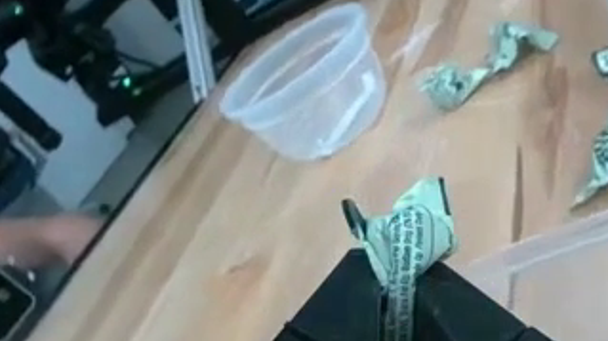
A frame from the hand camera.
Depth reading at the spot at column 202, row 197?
Approx. 46.5 centimeters
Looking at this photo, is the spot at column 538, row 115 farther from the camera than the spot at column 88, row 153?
No
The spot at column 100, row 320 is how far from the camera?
Approx. 40.6 centimeters
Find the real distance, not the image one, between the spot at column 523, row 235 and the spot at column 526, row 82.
Approx. 10.8 centimeters
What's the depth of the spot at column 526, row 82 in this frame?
Approx. 30.3 centimeters
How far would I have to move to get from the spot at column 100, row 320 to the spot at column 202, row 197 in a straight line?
Approx. 11.2 centimeters
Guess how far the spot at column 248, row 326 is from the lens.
Approx. 29.3 centimeters
